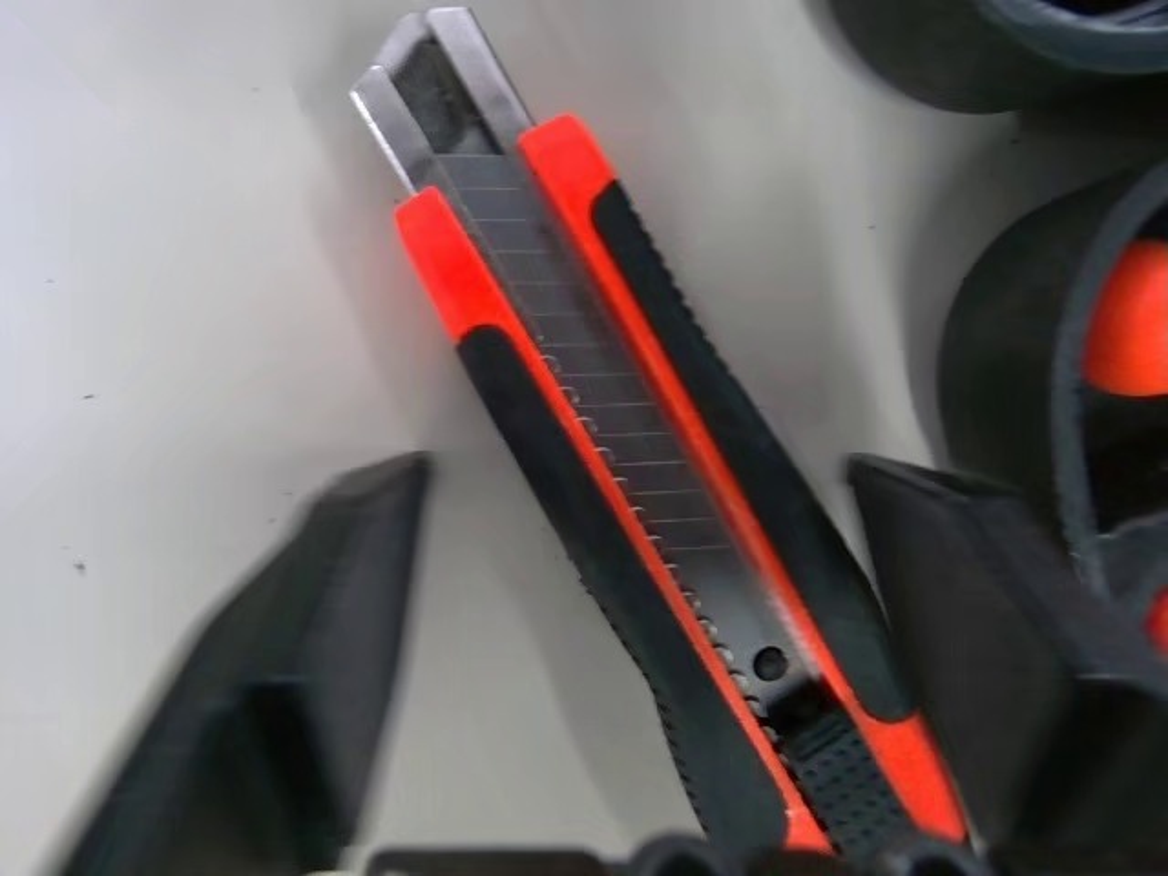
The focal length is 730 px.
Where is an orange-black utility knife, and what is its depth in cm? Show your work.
Position in the image: (699, 539)
Edges: (541, 501), (745, 395)
Apparent size = sqrt((745 - 541)^2 + (501 - 395)^2) = 230 px
Actual size ≈ 3.0 cm
Distance = focal length * actual size / apparent size = 730 * 3.0 / 230 = 9.5 cm
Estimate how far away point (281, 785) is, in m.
0.066
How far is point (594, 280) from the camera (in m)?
0.094
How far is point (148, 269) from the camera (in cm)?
9.3
